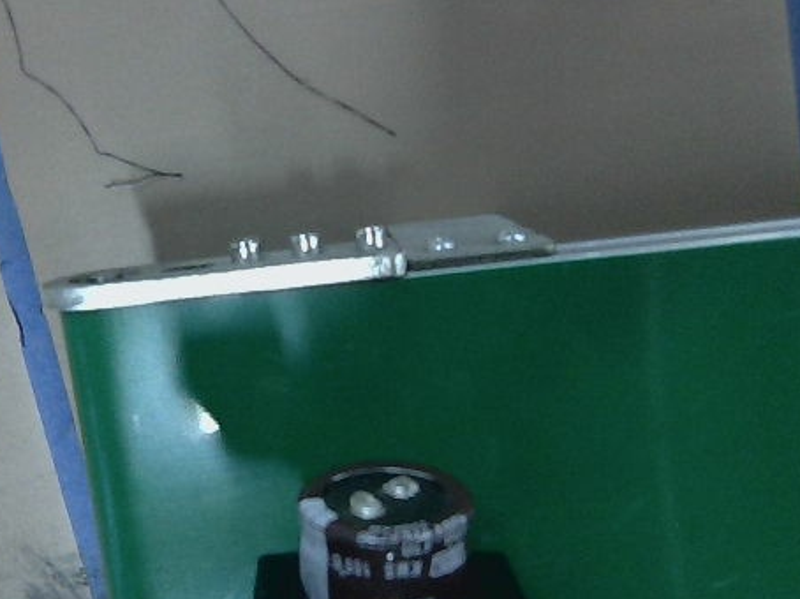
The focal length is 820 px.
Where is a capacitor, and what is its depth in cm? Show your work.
Position in the image: (385, 527)
Edges: (309, 597), (466, 597)
Apparent size = 466 − 309 = 157 px
Physical size ≈ 2.7 cm
Depth = focal length × physical size ÷ apparent size = 820 × 2.7 ÷ 157 = 14.1 cm
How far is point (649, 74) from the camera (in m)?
0.24
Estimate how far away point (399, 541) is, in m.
0.13
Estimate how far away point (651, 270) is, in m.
0.18
